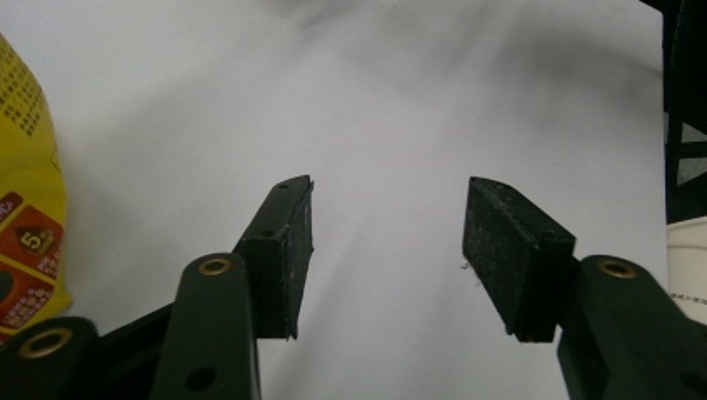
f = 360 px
<question>Given the point at (105, 299) and the point at (602, 350), return the one farther from the camera.</question>
<answer>The point at (105, 299).</answer>
<question>I'm wondering how far the point at (602, 350) is from the point at (25, 179). No need to be exact.</question>
<answer>16 centimetres.</answer>
<question>At what distance from the camera does the point at (569, 90) appear? No need to be exact.</question>
<answer>28 centimetres.</answer>
<question>What's the depth of the point at (289, 229) in this frame? No need to be exact.</question>
<answer>8 centimetres.</answer>
<question>Along the viewing direction, how far away is the point at (25, 179)? No need to be exact.</question>
<answer>11 centimetres.</answer>
<question>Going by depth from the camera, is the point at (274, 329) the nearer one relative to the point at (569, 72)?</question>
<answer>Yes.</answer>
